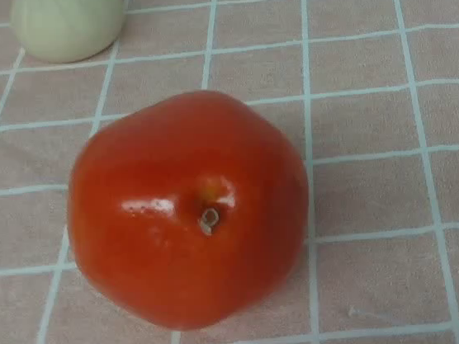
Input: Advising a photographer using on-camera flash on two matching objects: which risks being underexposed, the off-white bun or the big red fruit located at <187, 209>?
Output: the off-white bun
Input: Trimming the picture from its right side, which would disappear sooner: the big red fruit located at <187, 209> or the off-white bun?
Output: the big red fruit
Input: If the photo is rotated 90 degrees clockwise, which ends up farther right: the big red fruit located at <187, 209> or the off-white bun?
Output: the off-white bun
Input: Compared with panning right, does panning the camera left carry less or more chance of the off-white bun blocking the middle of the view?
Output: more
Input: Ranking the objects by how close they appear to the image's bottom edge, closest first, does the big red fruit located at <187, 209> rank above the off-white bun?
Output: yes
